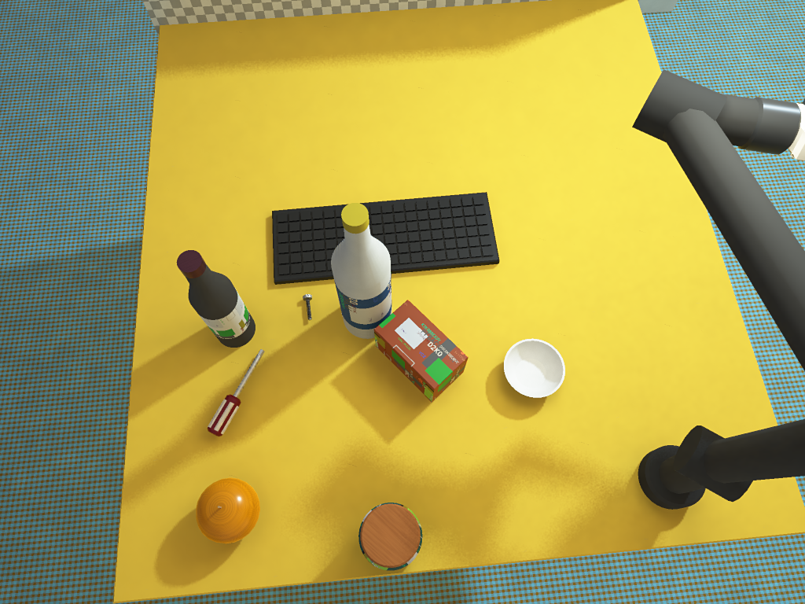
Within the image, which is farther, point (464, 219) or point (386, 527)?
point (464, 219)

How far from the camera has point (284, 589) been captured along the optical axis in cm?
147.4

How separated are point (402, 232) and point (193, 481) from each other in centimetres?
48.6

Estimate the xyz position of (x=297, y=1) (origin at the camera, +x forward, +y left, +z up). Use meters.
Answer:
(1.180, 0.199, 0.569)

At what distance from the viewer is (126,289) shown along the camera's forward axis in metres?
1.777

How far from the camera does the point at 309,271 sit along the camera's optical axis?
977 millimetres

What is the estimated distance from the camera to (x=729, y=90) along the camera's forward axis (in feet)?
6.800

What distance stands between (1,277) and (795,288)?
1.954 m

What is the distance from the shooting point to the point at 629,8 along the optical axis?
1225mm

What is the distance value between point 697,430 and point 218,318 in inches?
24.45

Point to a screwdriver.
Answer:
(231, 403)

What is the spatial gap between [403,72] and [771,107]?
691 millimetres

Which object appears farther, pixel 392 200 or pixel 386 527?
pixel 392 200

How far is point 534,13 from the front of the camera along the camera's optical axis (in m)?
1.218

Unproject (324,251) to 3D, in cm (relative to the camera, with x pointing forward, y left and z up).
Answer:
(99.1, 12.4, 8.1)

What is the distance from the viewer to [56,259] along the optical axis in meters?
1.814

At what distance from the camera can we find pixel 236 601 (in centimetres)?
146.3

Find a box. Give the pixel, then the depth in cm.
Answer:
(420,350), 86.8 cm

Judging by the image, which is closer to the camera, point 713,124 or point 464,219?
point 713,124
